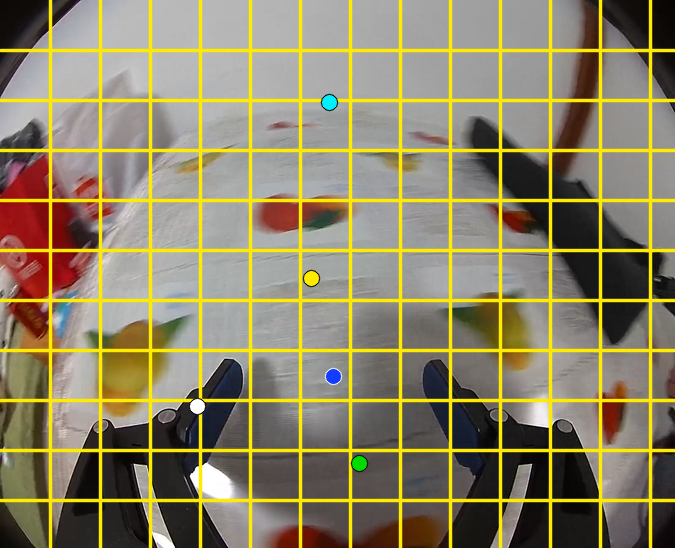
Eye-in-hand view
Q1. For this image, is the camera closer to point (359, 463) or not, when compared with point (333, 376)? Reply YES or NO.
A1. YES.

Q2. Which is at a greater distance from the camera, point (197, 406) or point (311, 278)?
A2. Point (311, 278).

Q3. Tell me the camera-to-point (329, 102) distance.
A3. 39.8 cm.

